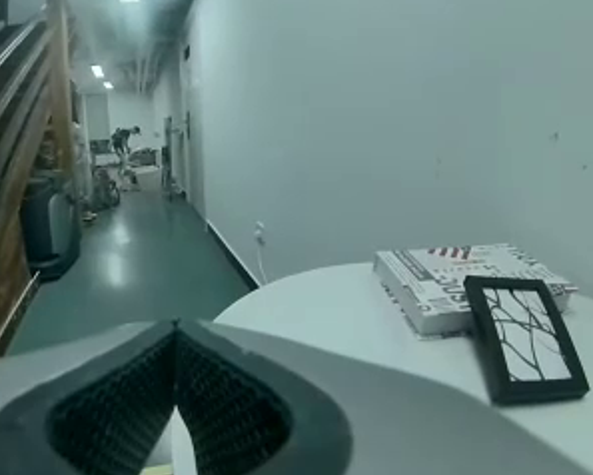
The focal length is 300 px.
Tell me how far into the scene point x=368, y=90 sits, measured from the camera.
0.795 meters
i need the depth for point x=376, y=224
0.881 meters
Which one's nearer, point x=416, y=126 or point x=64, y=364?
point x=64, y=364
